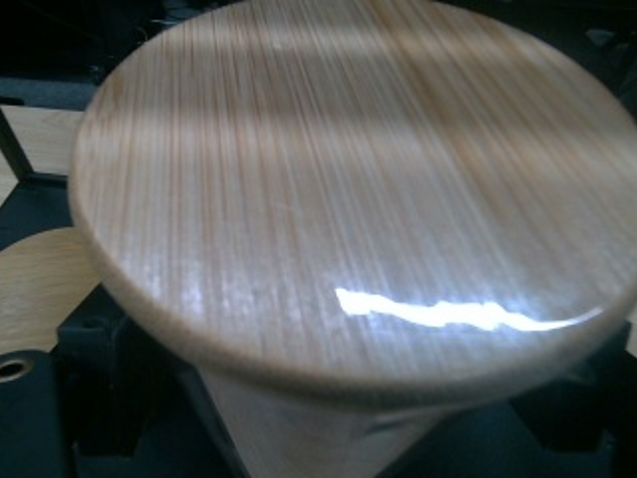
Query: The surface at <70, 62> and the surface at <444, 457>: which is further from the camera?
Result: the surface at <70, 62>
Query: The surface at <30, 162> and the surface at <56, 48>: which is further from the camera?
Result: the surface at <56, 48>
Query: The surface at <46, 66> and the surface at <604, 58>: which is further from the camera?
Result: the surface at <46, 66>
